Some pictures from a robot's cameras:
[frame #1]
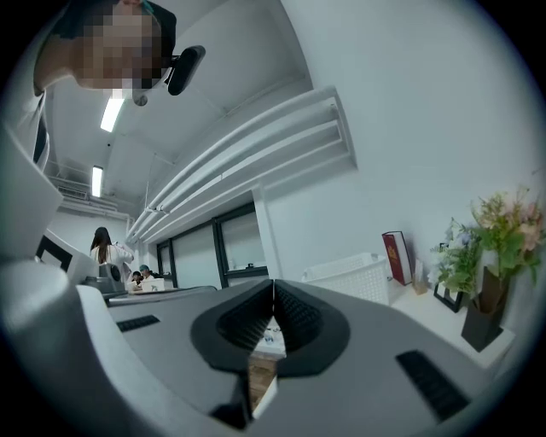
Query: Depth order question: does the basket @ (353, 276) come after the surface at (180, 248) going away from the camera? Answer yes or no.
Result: no
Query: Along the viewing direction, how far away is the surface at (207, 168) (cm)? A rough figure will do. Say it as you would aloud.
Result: one hundred twenty centimetres
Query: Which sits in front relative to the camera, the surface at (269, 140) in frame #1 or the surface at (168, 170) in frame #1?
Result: the surface at (269, 140) in frame #1
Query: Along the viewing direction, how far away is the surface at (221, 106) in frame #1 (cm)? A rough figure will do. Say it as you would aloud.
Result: one hundred fifty-three centimetres
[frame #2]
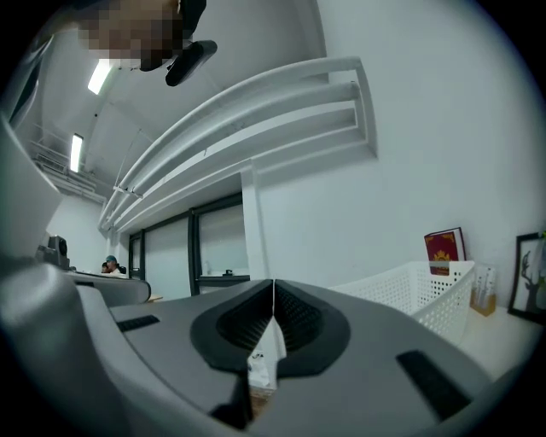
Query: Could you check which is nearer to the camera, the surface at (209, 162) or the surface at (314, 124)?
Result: the surface at (314, 124)
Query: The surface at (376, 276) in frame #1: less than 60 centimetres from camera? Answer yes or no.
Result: yes
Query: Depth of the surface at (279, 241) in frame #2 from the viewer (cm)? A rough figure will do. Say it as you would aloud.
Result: eighty centimetres
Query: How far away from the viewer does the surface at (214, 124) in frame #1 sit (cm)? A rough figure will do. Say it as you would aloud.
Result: one hundred seventy-eight centimetres
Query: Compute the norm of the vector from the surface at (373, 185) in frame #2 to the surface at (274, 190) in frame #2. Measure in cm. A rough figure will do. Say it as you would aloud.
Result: sixty-eight centimetres
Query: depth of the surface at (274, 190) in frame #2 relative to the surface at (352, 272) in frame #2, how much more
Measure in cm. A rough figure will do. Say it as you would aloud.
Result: twenty-nine centimetres
